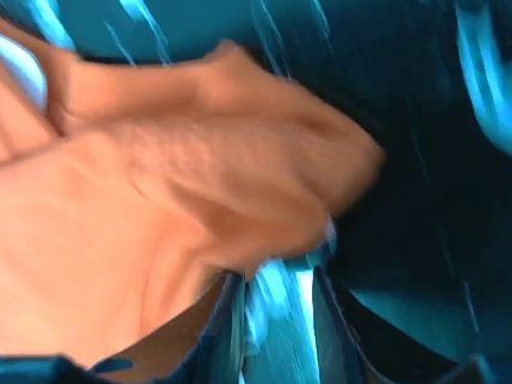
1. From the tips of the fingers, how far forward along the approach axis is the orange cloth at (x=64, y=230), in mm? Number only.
24
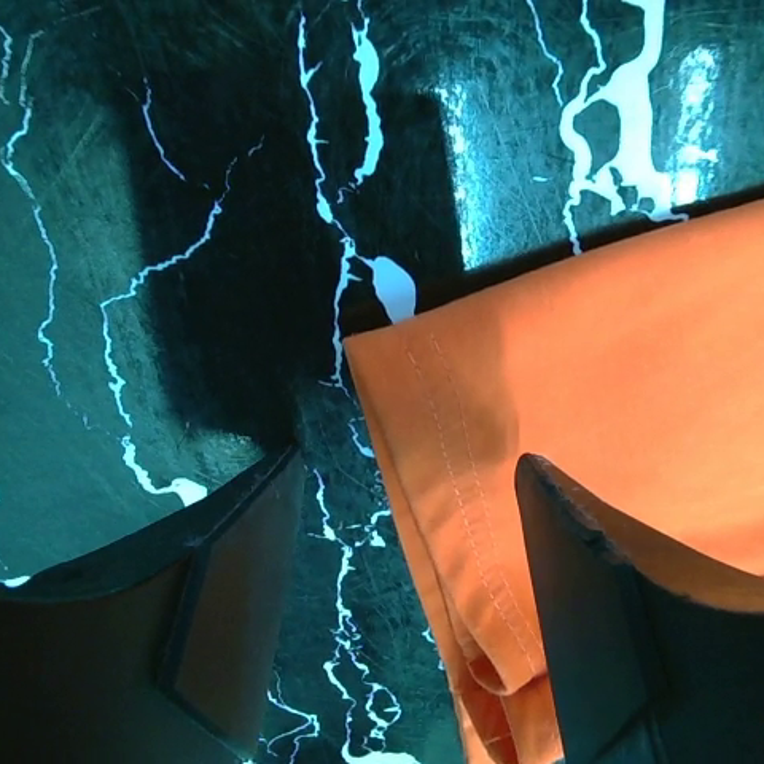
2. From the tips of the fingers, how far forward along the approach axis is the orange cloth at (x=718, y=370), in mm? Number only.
23
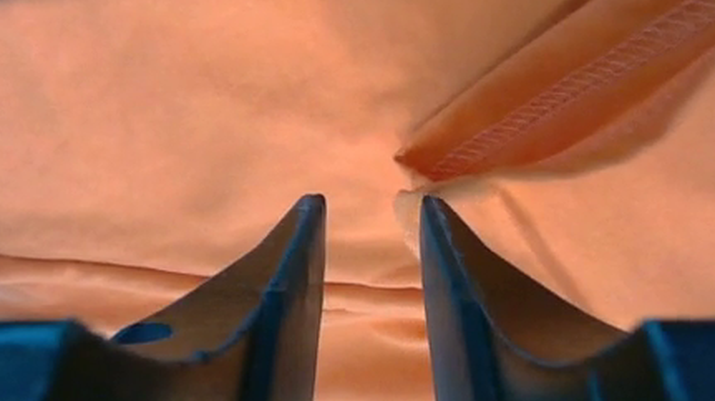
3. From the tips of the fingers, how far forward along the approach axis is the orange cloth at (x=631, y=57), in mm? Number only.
30
